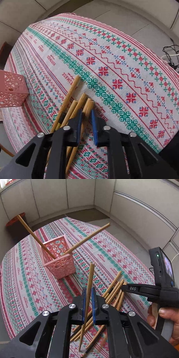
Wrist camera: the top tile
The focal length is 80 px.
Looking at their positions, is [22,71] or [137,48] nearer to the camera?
[137,48]

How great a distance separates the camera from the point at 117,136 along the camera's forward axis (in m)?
0.06

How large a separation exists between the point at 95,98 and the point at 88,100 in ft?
0.04

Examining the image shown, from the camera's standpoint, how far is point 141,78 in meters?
0.10

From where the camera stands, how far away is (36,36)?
0.691 feet

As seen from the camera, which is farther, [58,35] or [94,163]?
[58,35]

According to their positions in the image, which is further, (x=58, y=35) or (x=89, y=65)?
(x=58, y=35)

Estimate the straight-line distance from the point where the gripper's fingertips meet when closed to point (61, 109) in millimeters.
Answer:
45

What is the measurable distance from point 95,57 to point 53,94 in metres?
0.10

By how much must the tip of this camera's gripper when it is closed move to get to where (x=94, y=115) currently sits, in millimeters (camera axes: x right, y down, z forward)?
(9, -7, -27)

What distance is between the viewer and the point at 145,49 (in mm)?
106

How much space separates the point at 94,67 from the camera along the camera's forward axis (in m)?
0.13

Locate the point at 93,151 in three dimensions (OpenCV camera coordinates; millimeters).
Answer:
(7, 104, 115)

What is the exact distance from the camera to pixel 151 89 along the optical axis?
9.9 centimetres

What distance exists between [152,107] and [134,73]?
0.06m

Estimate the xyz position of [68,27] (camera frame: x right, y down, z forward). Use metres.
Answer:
(-0.050, -0.152, 0.162)

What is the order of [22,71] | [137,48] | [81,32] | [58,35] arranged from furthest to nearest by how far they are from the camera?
[22,71], [58,35], [81,32], [137,48]

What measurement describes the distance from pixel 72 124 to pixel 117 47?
5.10 inches

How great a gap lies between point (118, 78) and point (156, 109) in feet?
0.25

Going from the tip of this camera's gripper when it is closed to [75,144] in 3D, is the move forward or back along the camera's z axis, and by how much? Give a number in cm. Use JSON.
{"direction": "back", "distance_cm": 6.6}

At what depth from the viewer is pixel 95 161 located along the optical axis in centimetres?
11.0

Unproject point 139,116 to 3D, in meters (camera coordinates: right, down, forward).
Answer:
(0.072, 0.038, 0.101)

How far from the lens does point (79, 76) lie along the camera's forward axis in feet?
0.45

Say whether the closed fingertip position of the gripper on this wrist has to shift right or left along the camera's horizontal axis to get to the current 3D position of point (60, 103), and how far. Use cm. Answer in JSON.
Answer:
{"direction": "left", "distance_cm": 4.9}

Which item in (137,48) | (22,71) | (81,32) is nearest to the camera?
(137,48)

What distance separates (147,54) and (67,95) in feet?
0.48

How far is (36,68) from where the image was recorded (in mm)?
177
